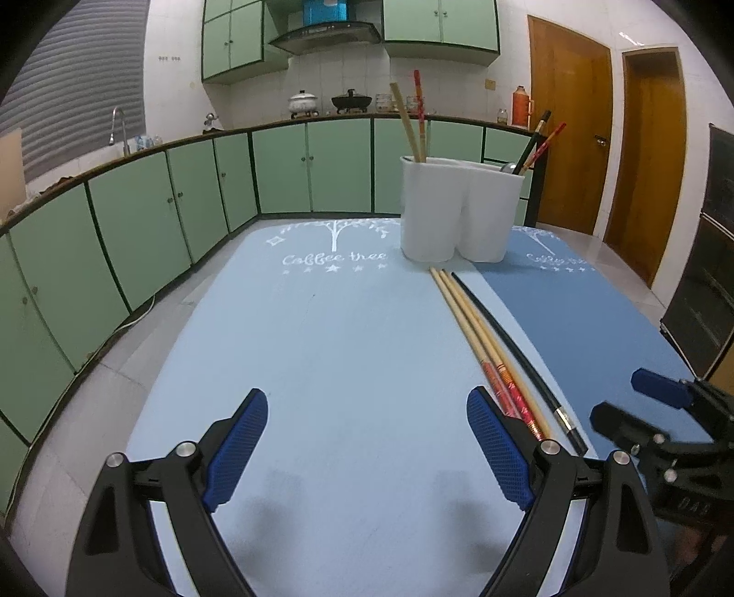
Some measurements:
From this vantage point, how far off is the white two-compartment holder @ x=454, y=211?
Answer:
approx. 0.30 m
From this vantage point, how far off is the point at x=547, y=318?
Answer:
approx. 0.25 m
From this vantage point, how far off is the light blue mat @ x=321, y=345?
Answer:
approx. 0.23 m
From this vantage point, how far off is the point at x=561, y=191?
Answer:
approx. 1.94 m
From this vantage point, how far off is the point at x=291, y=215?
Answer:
approx. 2.07 m
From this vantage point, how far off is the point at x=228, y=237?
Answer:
approx. 1.76 m
